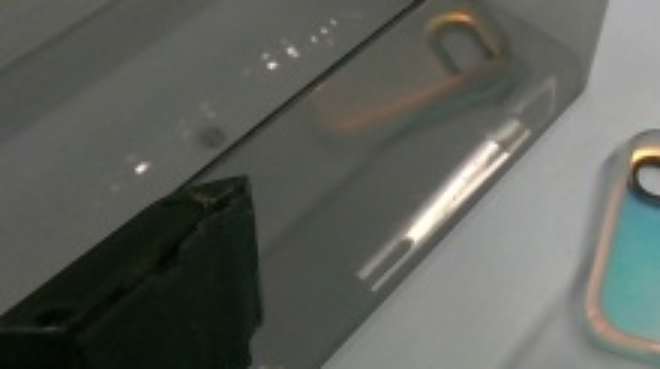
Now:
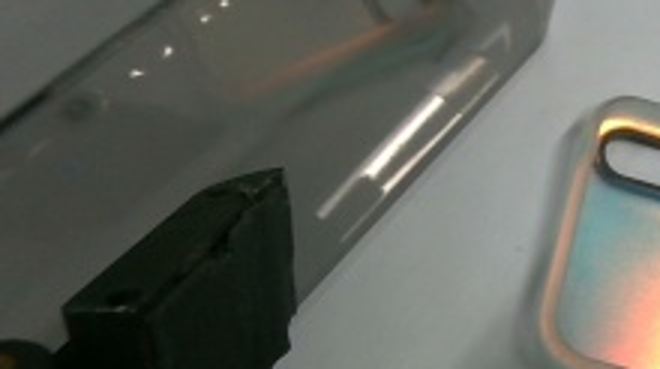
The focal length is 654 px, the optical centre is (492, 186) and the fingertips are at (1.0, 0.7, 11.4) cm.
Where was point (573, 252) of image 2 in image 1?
[613, 254]
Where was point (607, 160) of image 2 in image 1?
[639, 182]
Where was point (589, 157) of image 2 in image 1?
[624, 179]
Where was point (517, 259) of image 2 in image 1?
[566, 259]
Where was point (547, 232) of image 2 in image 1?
[590, 238]
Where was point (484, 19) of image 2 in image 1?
[537, 71]
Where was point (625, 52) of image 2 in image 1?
[653, 95]
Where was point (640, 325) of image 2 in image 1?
out of view
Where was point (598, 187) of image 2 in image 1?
[632, 203]
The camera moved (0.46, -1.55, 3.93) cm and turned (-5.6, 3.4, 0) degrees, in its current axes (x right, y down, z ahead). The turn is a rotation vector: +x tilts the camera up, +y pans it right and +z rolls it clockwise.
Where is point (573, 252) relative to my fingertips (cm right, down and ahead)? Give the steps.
Match in image 1: (613, 254)
Lens distortion: small
Without the rotation = (613, 254) rotated by (5.6, -3.4, 0) degrees = (573, 189)
Disparity in y = 189 - 252 = -63 px
Pixels from centre = 189 - 186 = 3 px
Depth = (focal length · move down - pixels from centre · move ahead) / disparity = (654 · (-1.55) - 3 · 3.93) / (-63) = (-1013.7 - 11.79) / (-63) = -1025.49 / (-63) = 16.3 cm
Right of the camera = (x - centre x) · depth / focal length = (573 - 492) · 16.3 / 654 = 2.0 cm
Down from the camera = (y - centre y) · depth / focal length = (252 - 186) · 16.3 / 654 = 1.6 cm
Offset = (right, down, depth) - fingertips = (2.0, 1.6, 16.3) - (1.0, 0.7, 11.4) = (1.0, 0.9, 4.9) cm
Between the fingers? no
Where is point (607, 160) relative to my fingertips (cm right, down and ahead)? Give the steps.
Match in image 1: (639, 182)
Lens distortion: small
Without the rotation = (639, 182) rotated by (5.6, -3.4, 0) degrees = (599, 118)
Disparity in y = 118 - 160 = -42 px
Pixels from centre = 118 - 186 = -68 px
Depth = (focal length · move down - pixels from centre · move ahead) / disparity = (654 · (-1.55) - (-68) · 3.93) / (-42) = (-1013.7 - (-267.24)) / (-42) = -746.46 / (-42) = 17.8 cm
Right of the camera = (x - centre x) · depth / focal length = (607 - 492) · 17.8 / 654 = 3.1 cm
Down from the camera = (y - centre y) · depth / focal length = (160 - 186) · 17.8 / 654 = -0.7 cm
Offset = (right, down, depth) - fingertips = (3.1, -0.7, 17.8) - (1.0, 0.7, 11.4) = (2.1, -1.4, 6.4) cm
Between the fingers? no
